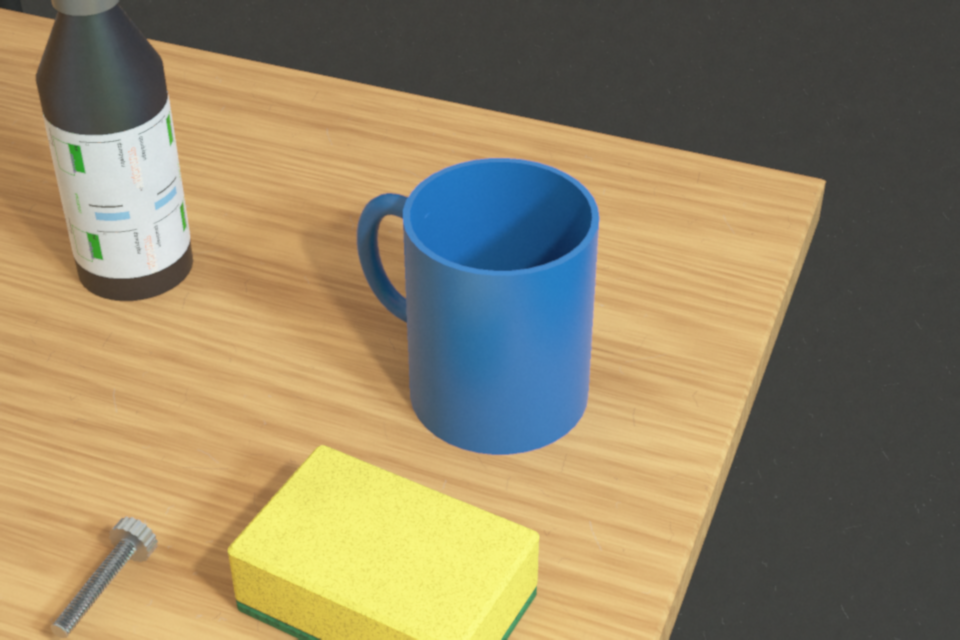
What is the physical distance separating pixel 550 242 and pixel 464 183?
0.049m

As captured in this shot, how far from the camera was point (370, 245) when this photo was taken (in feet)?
2.322

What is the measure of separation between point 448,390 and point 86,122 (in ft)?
0.673

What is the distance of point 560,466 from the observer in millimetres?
681

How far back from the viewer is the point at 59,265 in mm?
789

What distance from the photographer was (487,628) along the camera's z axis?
58.0cm

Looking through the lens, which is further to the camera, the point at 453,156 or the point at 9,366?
the point at 453,156

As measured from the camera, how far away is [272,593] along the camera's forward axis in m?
0.597

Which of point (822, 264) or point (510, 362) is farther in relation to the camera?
point (822, 264)

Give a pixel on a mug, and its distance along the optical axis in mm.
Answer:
[487,324], 637 mm

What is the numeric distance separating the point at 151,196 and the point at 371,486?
203 mm

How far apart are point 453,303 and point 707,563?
984 mm

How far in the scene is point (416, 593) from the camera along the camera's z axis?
0.579 metres

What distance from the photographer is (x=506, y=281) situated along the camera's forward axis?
622 millimetres

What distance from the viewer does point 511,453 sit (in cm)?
68.6

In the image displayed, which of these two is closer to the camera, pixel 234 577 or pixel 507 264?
pixel 234 577

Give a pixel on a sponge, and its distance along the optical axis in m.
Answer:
(380,559), 0.591 m

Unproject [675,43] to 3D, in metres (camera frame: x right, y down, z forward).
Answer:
(0.294, -0.416, 2.328)

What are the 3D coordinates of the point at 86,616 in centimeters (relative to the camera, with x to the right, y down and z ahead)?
(-15.7, 11.8, 61.8)
